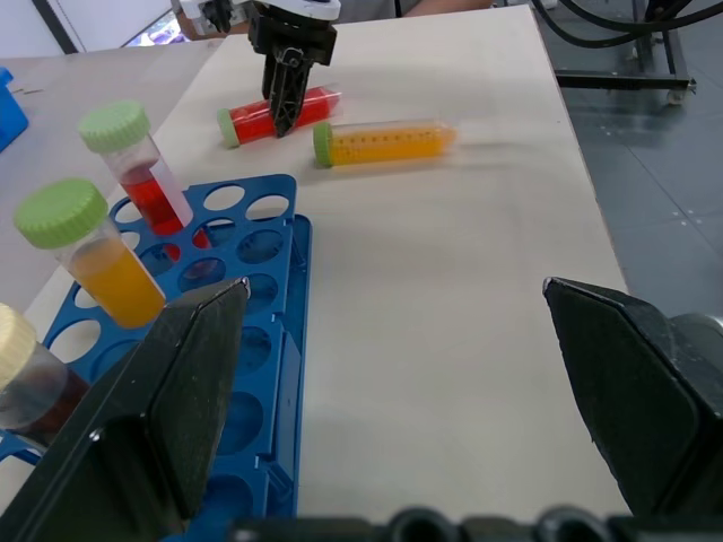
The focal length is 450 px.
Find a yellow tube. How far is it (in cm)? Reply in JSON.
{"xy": [382, 141], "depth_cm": 36.1}
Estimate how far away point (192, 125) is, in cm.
45.2
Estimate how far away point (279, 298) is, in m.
0.23
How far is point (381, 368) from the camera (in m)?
0.24
